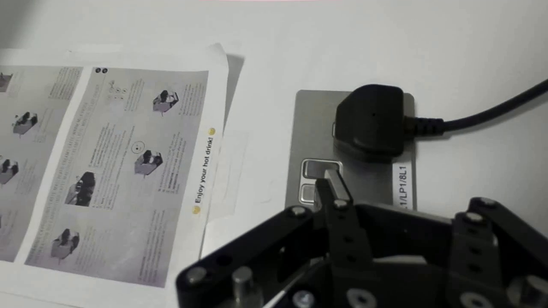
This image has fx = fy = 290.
[request] Estimate the distance between the camera and point (153,167). Give it in centimeters.
[reply] 23.5 centimetres
[request] Which is closer to where the photo was taken from, point (469,263) or point (20,288)?
[reply] point (469,263)
[request] Under 10 centimetres from the camera, the socket located at (316,124)?
[reply] no
[request] What is the distance between point (352,251) and point (469,263), measured point to point in centimeters?
[reply] 3.2 centimetres
[request] How far does point (245,76) lie from the point of view of this shot in centimeters?
[reply] 25.0 centimetres
[request] Find the distance between point (317,277) and the camera. Give it in centimeters.
[reply] 8.0 centimetres
[request] Any idea how far point (20,288) is from the socket located at (316,124) in centimeters?
[reply] 25.5 centimetres
